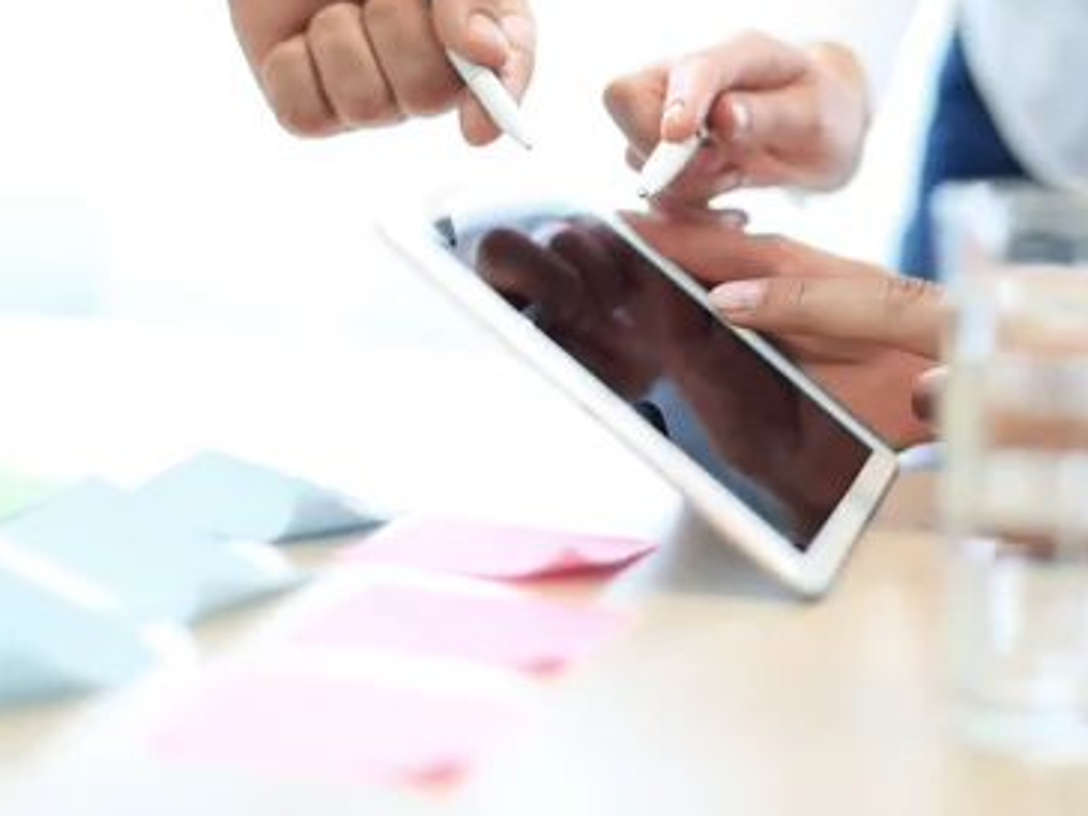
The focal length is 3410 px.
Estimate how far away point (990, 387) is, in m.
0.856
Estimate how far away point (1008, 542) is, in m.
0.868
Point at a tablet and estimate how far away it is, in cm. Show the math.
Position in the image: (665, 378)
Edge pixels: (396, 216), (862, 527)
Apparent size = sqrt((862 - 396)^2 + (527 - 216)^2) = 560 px
Real size ≈ 17.0 cm
Distance = focal length * real size / apparent size = 3410 * 17.0 / 560 = 103.5 cm
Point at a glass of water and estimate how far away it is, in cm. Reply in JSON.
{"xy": [1086, 458], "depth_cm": 86.2}
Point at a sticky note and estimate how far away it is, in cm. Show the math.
Position in the image: (336, 727)
Edge pixels: (168, 721), (506, 733)
Apparent size = sqrt((506 - 168)^2 + (733 - 721)^2) = 338 px
Real size ≈ 8.5 cm
Distance = focal length * real size / apparent size = 3410 * 8.5 / 338 = 85.8 cm
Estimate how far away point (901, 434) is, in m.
1.158
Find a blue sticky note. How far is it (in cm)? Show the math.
Position in the image: (147, 554)
Edge pixels: (4, 524), (294, 584)
Apparent size = sqrt((294 - 4)^2 + (584 - 524)^2) = 296 px
Real size ≈ 8.4 cm
Distance = focal length * real size / apparent size = 3410 * 8.4 / 296 = 96.8 cm
